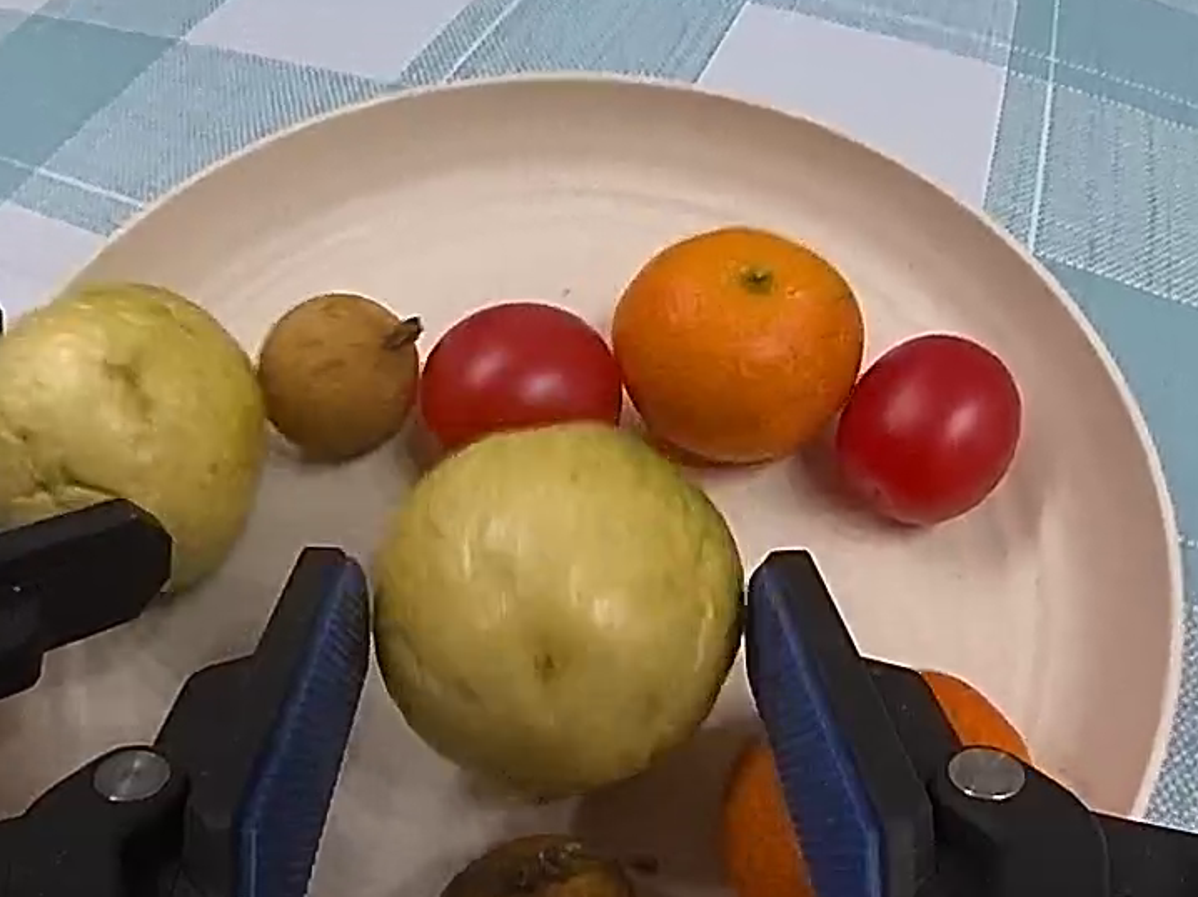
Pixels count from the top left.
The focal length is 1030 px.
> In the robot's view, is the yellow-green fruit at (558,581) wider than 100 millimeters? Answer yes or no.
No.
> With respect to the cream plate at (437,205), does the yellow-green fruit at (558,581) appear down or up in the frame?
Down.
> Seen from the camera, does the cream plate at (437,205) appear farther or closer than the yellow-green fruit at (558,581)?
Farther.
